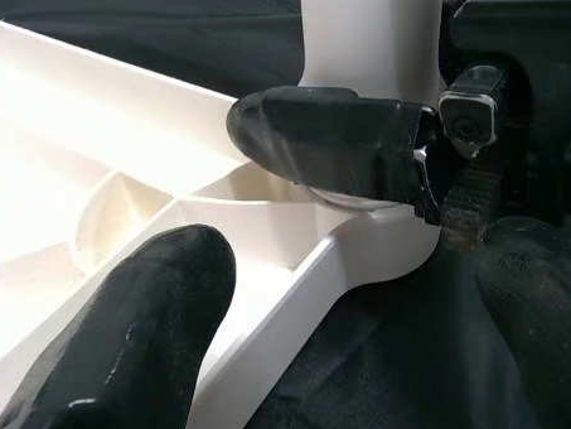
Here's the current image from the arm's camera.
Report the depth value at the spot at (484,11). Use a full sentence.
Along the camera's viewing axis, the spot at (484,11) is 3.9 in out.
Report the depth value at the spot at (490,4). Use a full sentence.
Along the camera's viewing axis, the spot at (490,4) is 3.9 in out.
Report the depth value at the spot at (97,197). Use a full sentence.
Along the camera's viewing axis, the spot at (97,197) is 7.2 in out.
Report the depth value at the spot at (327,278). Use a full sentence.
Along the camera's viewing axis, the spot at (327,278) is 6.0 in out.
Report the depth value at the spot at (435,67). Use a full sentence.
Along the camera's viewing axis, the spot at (435,67) is 5.4 in out.
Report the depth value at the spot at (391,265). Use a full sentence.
Along the camera's viewing axis, the spot at (391,265) is 6.5 in out.
